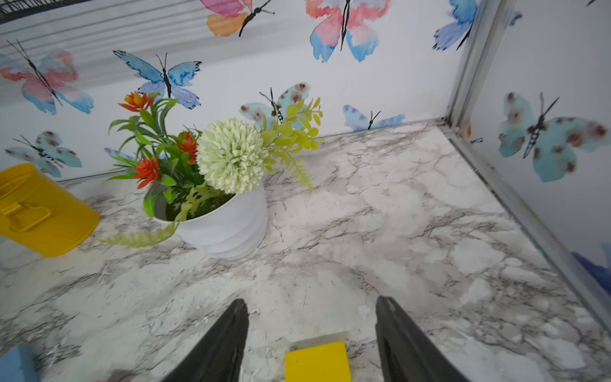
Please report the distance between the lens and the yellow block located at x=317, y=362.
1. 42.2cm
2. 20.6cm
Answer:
2
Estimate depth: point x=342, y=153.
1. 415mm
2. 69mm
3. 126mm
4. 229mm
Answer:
1
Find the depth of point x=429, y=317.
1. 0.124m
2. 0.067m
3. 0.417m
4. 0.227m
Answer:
4
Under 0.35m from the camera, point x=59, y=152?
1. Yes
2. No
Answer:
2
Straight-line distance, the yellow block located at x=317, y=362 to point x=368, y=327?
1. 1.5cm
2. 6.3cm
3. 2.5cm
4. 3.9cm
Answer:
2
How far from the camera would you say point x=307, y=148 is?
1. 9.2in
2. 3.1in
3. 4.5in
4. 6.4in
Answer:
1
